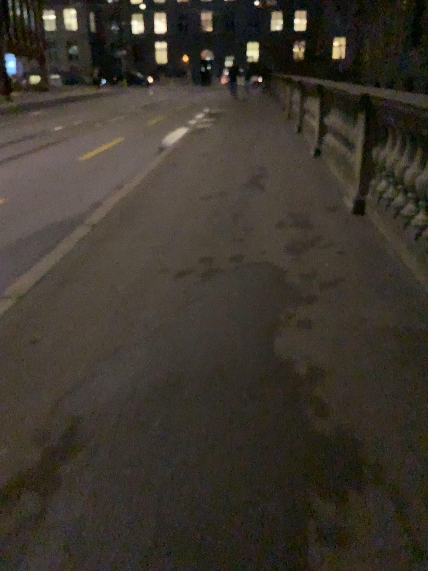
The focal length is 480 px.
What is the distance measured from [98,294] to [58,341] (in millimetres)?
607

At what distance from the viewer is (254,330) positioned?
261 centimetres

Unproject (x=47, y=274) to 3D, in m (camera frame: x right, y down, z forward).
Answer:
(-1.23, -0.04, 3.52)

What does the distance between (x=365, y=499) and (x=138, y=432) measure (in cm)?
87

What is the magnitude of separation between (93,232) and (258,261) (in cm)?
175

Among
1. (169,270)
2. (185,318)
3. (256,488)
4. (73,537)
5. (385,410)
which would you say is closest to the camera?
(73,537)

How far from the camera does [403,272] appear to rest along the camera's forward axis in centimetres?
319

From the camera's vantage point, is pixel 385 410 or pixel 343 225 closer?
pixel 385 410

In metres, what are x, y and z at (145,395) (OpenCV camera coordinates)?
(-0.30, 0.51, 2.12)

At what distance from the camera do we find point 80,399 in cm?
211

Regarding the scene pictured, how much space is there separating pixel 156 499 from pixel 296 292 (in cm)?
173

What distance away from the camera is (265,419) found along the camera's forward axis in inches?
76.1

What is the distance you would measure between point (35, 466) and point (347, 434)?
1170 millimetres

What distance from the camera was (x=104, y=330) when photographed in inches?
105

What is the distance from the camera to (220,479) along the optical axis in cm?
165

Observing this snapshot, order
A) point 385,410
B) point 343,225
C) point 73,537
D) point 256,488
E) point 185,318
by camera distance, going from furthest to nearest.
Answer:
point 343,225
point 185,318
point 385,410
point 256,488
point 73,537

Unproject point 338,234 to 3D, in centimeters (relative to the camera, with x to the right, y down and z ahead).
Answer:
(106, -38, 402)

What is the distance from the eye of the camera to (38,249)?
4.26 metres

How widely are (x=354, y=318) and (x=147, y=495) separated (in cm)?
154

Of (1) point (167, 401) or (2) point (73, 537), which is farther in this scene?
(1) point (167, 401)

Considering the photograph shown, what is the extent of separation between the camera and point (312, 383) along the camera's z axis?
7.01ft

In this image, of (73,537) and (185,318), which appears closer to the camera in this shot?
(73,537)

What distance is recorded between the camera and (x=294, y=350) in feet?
7.88
